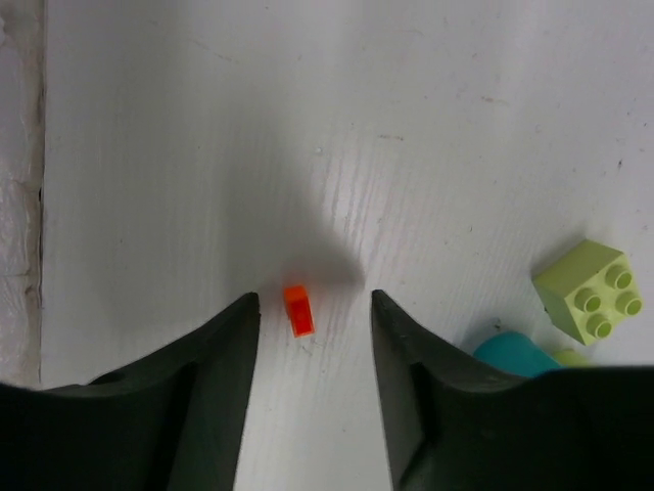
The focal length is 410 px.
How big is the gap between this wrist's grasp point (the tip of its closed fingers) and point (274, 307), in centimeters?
1.7

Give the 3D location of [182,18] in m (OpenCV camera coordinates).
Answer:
(-0.044, -0.069, 0.119)

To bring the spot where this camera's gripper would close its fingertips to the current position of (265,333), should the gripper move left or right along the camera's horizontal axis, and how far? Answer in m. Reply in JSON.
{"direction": "left", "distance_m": 0.020}

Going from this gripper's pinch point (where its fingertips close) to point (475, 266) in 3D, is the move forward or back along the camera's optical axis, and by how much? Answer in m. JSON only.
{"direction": "forward", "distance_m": 0.022}

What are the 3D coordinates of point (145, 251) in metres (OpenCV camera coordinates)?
(-0.063, 0.001, 0.138)

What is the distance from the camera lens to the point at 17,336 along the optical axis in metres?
0.136

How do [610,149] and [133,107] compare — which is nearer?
[133,107]

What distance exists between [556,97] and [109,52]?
6.18 inches

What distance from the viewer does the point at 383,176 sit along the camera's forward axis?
149 mm

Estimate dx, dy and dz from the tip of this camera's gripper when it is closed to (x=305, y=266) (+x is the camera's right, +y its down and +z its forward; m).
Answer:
(-0.004, -0.012, 0.004)

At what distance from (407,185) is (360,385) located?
3.48 inches

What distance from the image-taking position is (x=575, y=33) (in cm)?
14.8

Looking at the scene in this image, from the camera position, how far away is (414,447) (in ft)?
0.243

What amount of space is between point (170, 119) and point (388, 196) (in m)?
0.080

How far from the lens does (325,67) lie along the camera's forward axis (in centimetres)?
13.3

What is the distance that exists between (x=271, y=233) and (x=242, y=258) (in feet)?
0.045

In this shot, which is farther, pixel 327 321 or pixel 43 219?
pixel 327 321

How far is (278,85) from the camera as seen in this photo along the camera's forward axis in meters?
0.131

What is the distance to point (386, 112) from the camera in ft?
0.466

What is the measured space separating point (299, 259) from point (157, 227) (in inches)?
2.00

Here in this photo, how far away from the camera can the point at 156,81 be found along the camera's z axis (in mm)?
123

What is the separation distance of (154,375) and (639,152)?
20.2cm

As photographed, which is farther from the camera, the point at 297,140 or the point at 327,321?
the point at 327,321

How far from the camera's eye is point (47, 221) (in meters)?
0.128

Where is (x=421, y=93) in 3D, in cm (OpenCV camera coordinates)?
(3.3, -5.5, 14.3)
